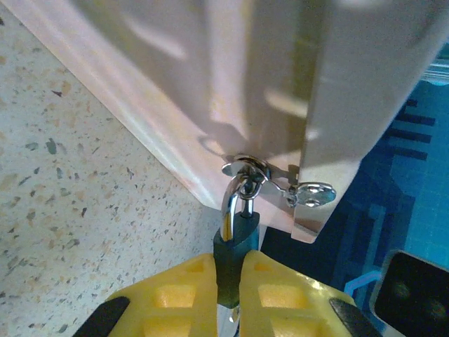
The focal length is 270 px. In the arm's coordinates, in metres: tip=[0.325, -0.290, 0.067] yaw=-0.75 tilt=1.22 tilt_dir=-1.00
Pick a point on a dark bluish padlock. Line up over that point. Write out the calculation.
Dark bluish padlock: at (237, 236)
Spot straight below the gripper: (98, 220)
Offset right in the image ≈ 0.004 m
Offset up in the image ≈ 0.015 m, after correcting for the viewing angle (in raw pixels, the point is below the landing spot)
Image right, in the arm's axes = (cos(yaw), sin(yaw)) = (cos(-0.75), sin(-0.75)) = (0.732, -0.682)
Image up, in the arm's axes = (-sin(yaw), cos(yaw)) = (0.682, 0.732)
Move = offset right × image right + offset up × image up = 0.004 × (0.732, -0.682) + 0.015 × (0.682, 0.732) = (0.013, 0.008) m
Goal = tip + move = (0.325, -0.290) + (0.013, 0.008) = (0.338, -0.282) m
Length of the move = √(0.013² + 0.008²) = 0.015 m
Lined up before the move (within 0.02 m)? 0.015 < 0.02, so yes
